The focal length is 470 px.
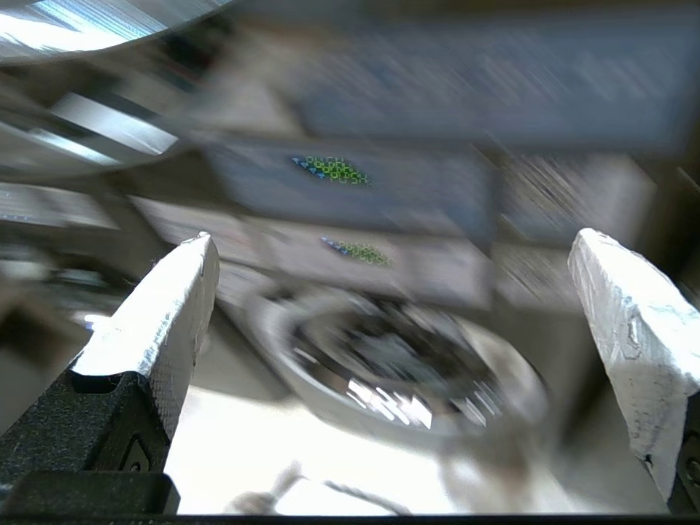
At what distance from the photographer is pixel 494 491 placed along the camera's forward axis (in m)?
1.215

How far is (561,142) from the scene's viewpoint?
35.4cm

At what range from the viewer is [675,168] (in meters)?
0.347

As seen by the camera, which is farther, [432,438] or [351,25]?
[432,438]

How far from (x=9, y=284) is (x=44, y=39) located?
46.77 inches

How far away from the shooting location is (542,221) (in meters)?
0.429

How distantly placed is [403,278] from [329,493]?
0.976 meters

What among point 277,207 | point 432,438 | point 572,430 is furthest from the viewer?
point 432,438

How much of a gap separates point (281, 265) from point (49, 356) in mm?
1261

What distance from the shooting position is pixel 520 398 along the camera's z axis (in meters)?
0.787

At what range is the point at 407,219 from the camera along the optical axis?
0.479 metres

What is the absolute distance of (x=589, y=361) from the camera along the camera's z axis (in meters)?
0.620

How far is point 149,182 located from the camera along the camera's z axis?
589mm

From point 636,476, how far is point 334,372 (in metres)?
0.582

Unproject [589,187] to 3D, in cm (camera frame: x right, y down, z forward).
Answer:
(19.4, -6.1, 38.2)

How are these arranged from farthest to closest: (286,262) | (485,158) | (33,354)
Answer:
(33,354) → (286,262) → (485,158)

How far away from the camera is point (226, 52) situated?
0.377 meters

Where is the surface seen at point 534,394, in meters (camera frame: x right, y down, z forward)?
(0.298, 0.213, 0.761)

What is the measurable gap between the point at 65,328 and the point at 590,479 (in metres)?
1.547

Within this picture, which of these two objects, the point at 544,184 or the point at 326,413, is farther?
the point at 326,413

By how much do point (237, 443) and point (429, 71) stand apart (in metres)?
1.371

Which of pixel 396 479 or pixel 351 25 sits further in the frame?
pixel 396 479

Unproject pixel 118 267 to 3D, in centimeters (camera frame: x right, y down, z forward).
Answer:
(-44.0, 1.0, 90.5)
